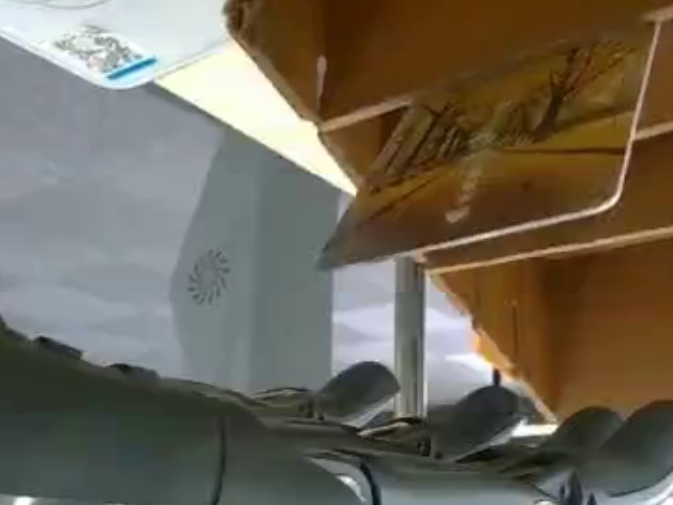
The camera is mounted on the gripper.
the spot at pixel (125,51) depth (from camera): 254 millimeters.
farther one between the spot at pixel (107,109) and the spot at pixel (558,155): The spot at pixel (107,109).
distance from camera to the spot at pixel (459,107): 157 millimeters.
